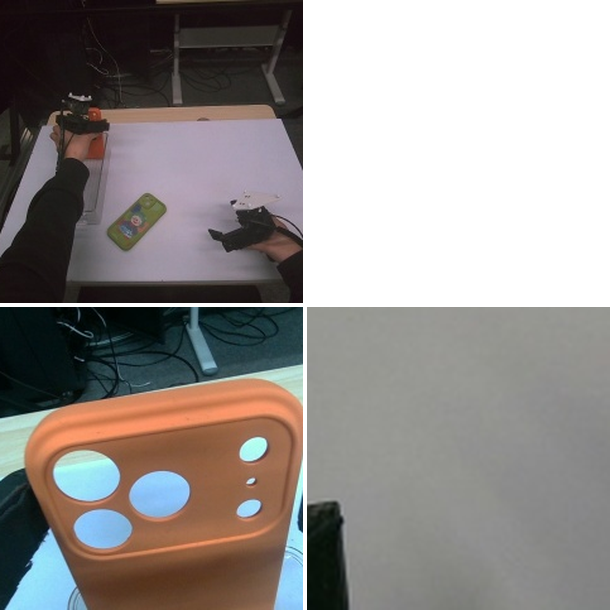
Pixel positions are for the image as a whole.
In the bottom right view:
What distance separates pixel (608,494) from the camera? Tell me briefly.
=> It's about 145 millimetres away.
Where along the depth axis is pixel (447,363), counting from the camera? Tell me briefly.
=> The depth is 181 millimetres.
Answer this for the image: pixel (452,369) closer to the camera than pixel (550,500)?
=> no
